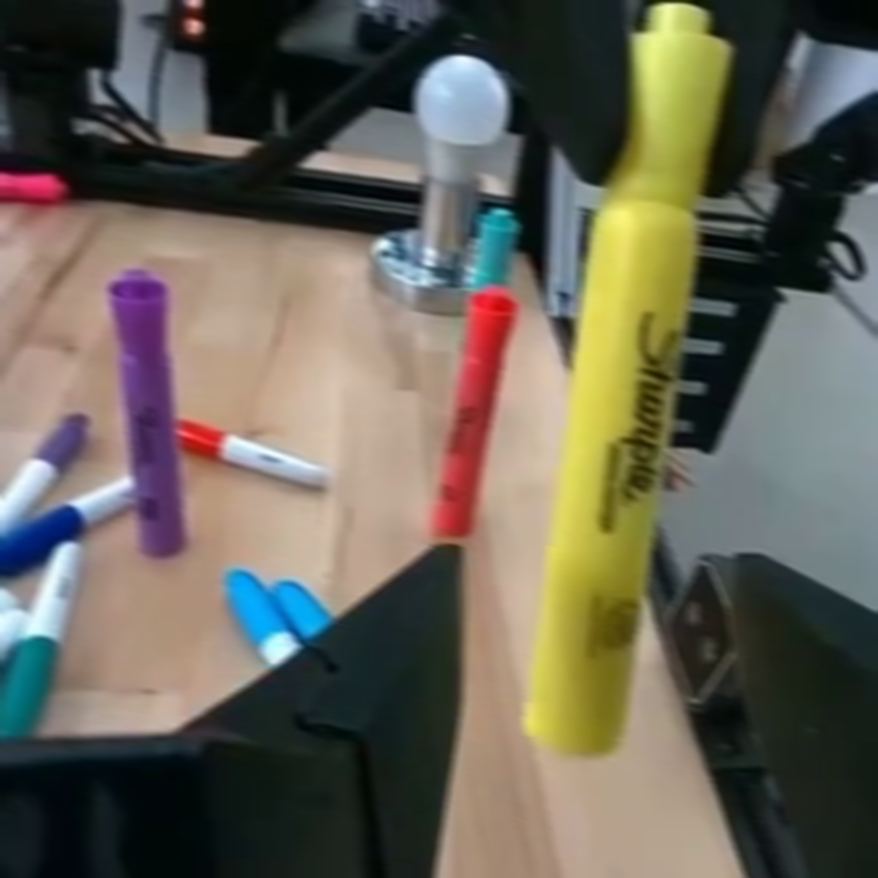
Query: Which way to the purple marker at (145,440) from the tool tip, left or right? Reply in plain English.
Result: Compared with the jaws, the purple marker at (145,440) is off to the left.
